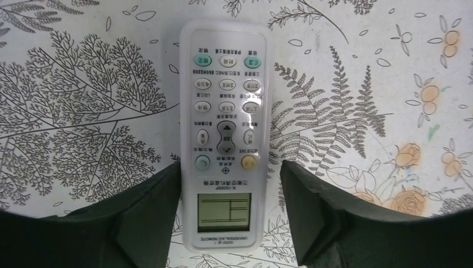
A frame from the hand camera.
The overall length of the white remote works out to 13.6 cm.
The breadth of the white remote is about 5.0 cm.
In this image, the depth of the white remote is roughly 12.9 cm.
